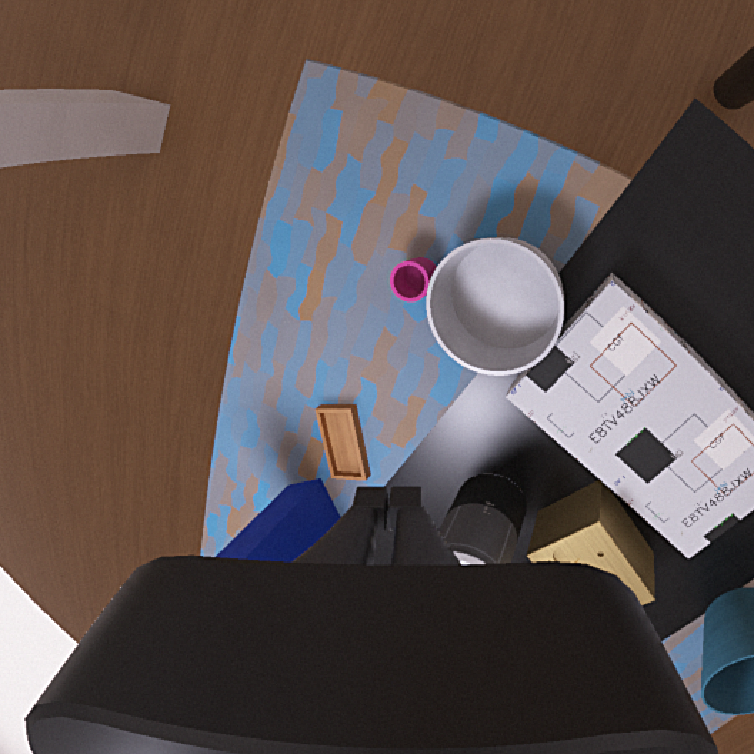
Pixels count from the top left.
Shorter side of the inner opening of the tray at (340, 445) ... 1.2 in
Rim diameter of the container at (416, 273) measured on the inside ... 1.0 in
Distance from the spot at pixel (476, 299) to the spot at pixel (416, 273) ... 2.1 in
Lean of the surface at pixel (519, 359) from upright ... 5 degrees
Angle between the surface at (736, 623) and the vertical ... 5 degrees
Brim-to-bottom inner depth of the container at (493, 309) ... 1.7 in
